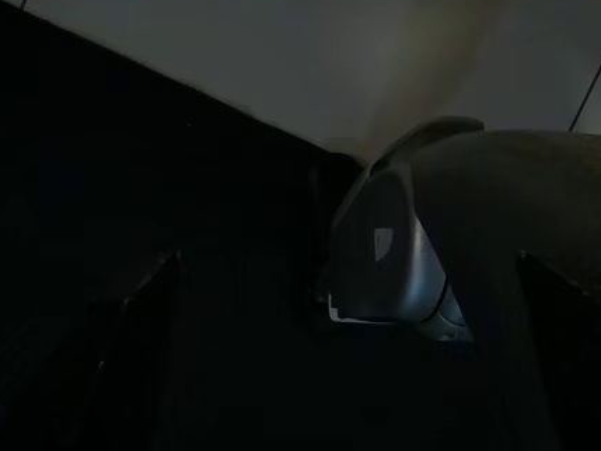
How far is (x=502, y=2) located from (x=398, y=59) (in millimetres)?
132

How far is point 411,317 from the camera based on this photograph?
24.2cm

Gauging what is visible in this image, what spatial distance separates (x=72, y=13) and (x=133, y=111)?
11.6 centimetres

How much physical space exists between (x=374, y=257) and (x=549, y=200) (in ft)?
0.499

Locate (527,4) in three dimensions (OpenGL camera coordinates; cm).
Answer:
(24.8, 24.1, -59.7)

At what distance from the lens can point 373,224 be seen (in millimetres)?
279

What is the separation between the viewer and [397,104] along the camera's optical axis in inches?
23.07

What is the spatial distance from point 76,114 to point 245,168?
0.171 m

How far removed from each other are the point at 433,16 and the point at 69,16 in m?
0.371

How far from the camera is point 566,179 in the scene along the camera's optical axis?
0.415ft

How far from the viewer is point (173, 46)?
1.838 feet

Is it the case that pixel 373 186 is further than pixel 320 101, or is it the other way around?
pixel 320 101

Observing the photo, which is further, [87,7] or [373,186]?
[87,7]

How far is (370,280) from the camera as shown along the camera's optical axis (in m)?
0.286

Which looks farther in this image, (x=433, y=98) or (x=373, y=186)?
(x=433, y=98)

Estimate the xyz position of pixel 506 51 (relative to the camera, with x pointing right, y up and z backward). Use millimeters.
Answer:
(224, 189, -597)

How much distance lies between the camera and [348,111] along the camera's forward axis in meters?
0.583

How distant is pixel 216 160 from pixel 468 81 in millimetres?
281

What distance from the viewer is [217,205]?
21.92 inches

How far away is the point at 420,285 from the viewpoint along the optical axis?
0.758 feet

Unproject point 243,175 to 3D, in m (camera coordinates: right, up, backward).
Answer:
(-0.057, 0.050, -0.559)
